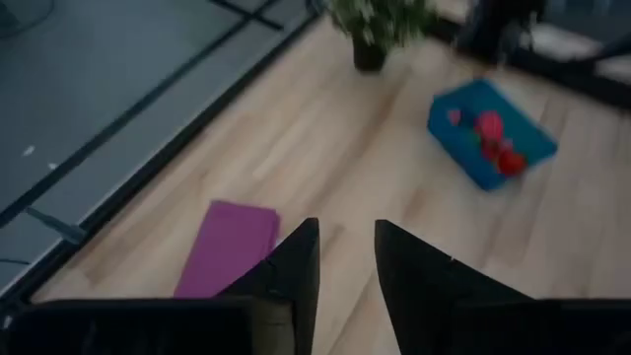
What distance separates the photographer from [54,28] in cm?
205.5

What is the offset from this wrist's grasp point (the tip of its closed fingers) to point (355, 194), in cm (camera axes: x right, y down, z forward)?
(5.2, 0.4, 42.0)

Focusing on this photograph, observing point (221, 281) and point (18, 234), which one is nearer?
point (221, 281)

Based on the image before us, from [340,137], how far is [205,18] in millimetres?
2066

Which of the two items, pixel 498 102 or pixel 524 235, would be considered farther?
pixel 498 102

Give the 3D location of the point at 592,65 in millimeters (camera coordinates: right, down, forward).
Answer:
(542, -227, 624)

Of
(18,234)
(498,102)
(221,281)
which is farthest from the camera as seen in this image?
(18,234)

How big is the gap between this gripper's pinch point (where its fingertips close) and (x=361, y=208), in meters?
0.413

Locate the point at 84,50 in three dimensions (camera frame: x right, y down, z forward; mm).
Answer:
(-1447, -805, 1957)

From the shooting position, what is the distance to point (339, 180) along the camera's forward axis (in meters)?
0.543

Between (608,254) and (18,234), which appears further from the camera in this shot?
(18,234)

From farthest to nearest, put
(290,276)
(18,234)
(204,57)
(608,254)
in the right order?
1. (204,57)
2. (18,234)
3. (608,254)
4. (290,276)

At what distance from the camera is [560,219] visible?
51.4 centimetres

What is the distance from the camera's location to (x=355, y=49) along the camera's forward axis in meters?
0.642

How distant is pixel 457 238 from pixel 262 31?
205.6cm

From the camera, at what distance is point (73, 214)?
4.655ft

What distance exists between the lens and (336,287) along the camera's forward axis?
45.6 centimetres

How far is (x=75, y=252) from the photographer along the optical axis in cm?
47.1

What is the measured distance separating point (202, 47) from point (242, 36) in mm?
264

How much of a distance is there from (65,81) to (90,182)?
0.765 metres

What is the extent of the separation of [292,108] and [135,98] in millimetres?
1542

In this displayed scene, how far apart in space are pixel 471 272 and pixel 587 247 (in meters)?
0.581

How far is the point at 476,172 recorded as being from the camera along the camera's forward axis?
1.742 feet

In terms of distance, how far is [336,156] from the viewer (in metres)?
0.568

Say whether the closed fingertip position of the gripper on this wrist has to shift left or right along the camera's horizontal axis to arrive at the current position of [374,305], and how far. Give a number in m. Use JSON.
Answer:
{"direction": "right", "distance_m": 0.069}

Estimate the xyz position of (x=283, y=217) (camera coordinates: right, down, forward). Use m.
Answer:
(-0.054, 0.058, 0.508)

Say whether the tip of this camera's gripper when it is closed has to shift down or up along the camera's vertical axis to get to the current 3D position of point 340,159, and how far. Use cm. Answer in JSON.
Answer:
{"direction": "up", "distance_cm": 5.7}
